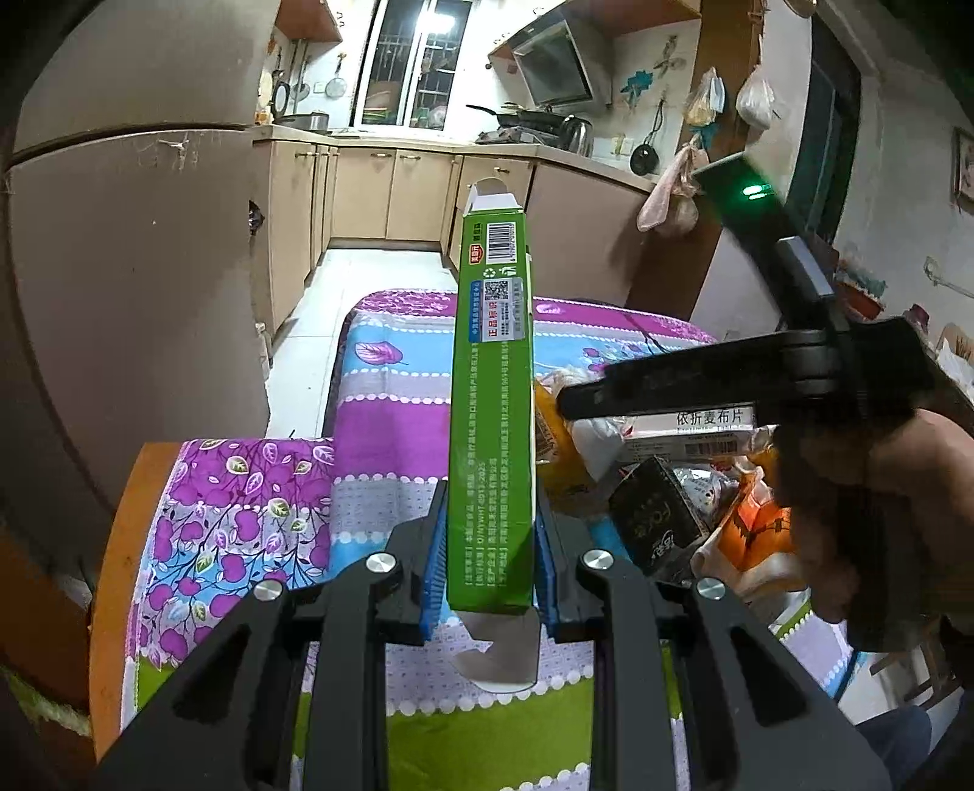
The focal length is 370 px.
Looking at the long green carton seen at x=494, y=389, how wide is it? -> Around 2.5cm.
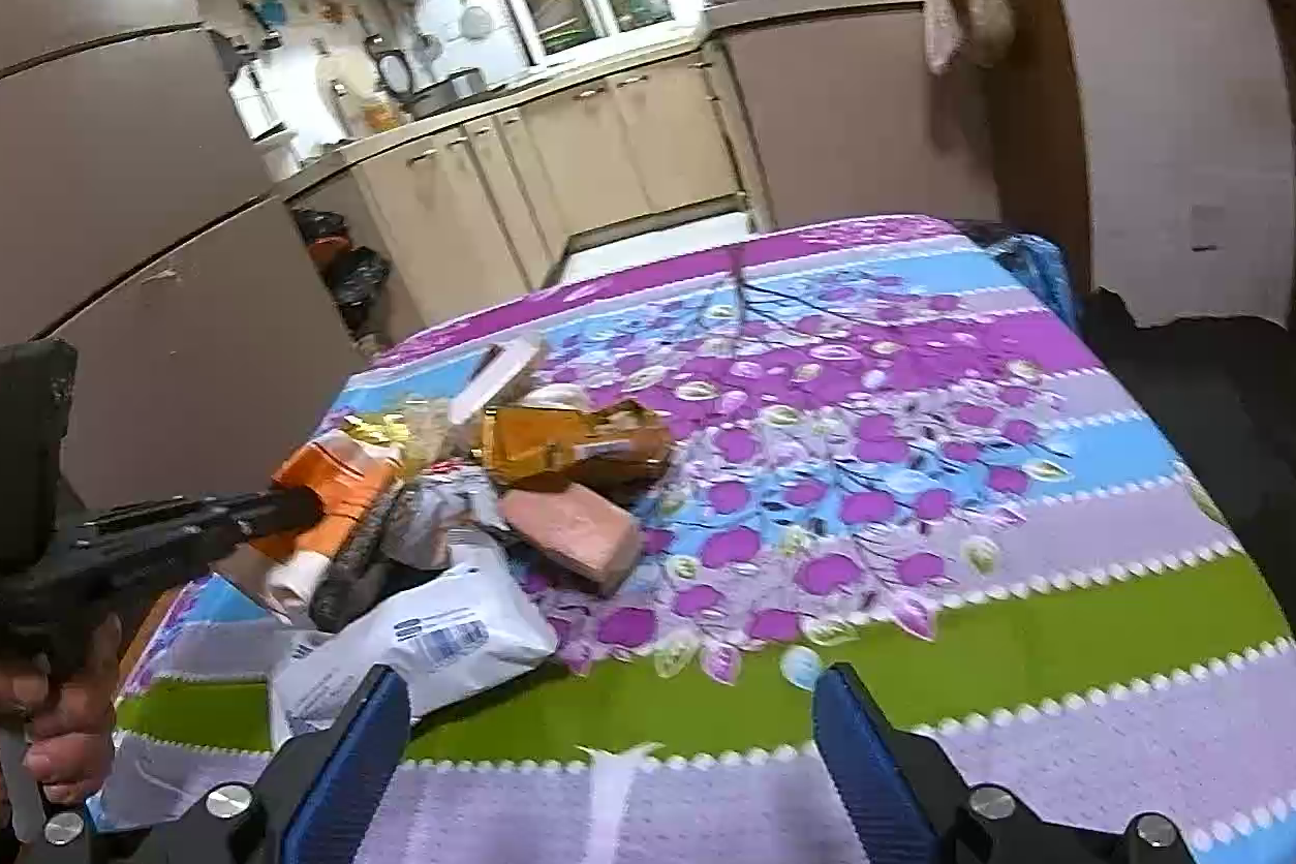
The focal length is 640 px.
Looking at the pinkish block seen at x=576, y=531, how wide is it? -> Around 3.4cm.
